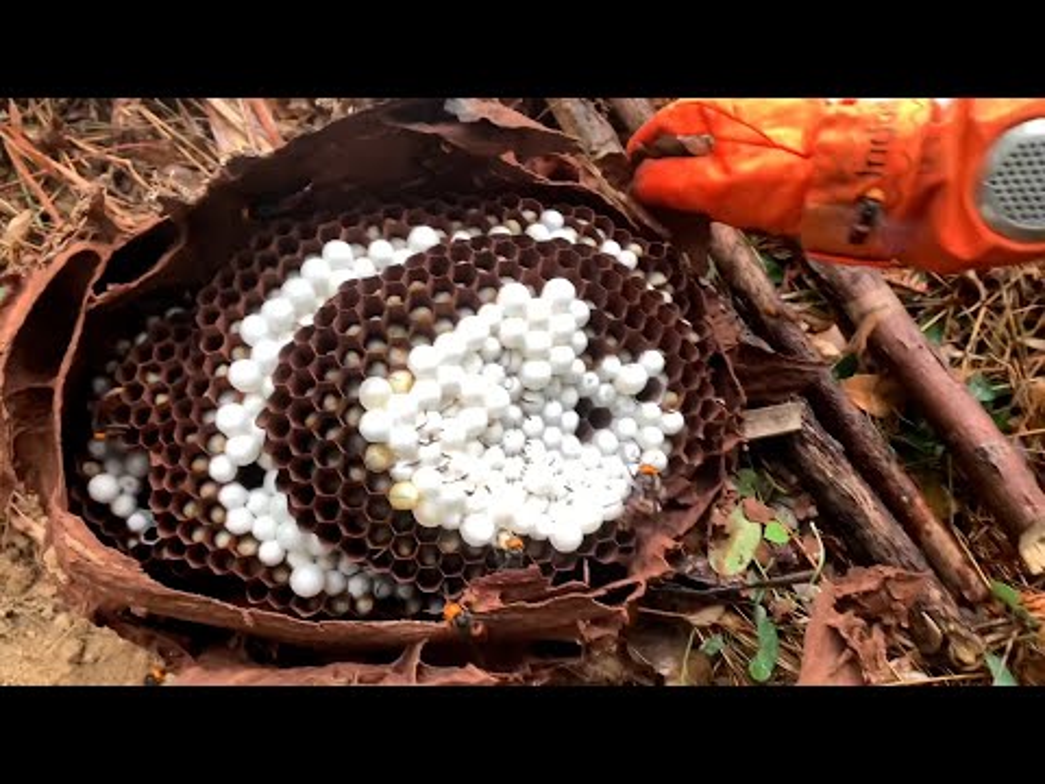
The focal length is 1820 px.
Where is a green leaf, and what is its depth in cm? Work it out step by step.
Pixel: (765, 647)
Edges: (763, 682), (765, 608)
Size in the image = √((765 − 763)² + (682 − 608)²) = 74 px
Physical size ≈ 3.8 cm
Depth = focal length × physical size / size in the image = 1820 × 3.8 / 74 = 93.5 cm
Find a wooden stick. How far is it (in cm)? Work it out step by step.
Pixel: (854, 491)
Edges: (575, 99), (976, 660)
Size in the image = √((976 − 575)² + (660 − 99)²) = 690 px
Physical size ≈ 37.6 cm
Depth = focal length × physical size / size in the image = 1820 × 37.6 / 690 = 99.2 cm
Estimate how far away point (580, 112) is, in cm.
106.8
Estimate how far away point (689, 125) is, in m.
0.895
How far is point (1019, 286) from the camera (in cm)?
109.3
